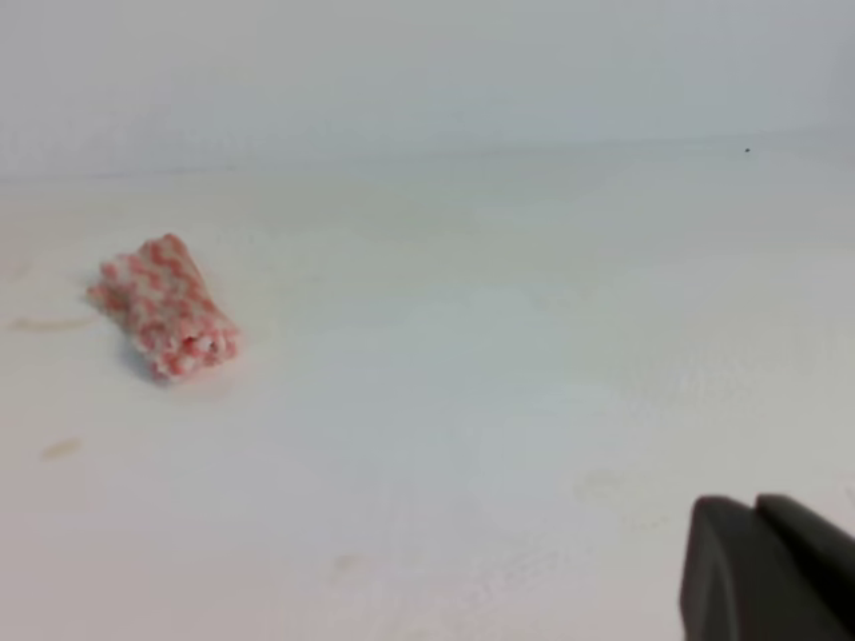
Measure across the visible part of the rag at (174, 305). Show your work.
Physical size ≈ 4.7 cm
Edges: (127, 335), (205, 287)
Size in the image = √((205 - 127)² + (335 - 287)²) = 92 px
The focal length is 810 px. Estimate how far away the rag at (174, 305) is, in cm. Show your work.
Depth = focal length × physical size / size in the image = 810 × 4.7 / 92 = 41.4 cm
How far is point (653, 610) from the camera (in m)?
0.317
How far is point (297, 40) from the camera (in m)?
0.590
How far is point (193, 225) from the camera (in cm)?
54.8
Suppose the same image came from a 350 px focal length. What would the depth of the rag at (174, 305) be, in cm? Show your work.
Depth = focal length × physical size / size in the image = 350 × 4.7 / 92 = 17.9 cm
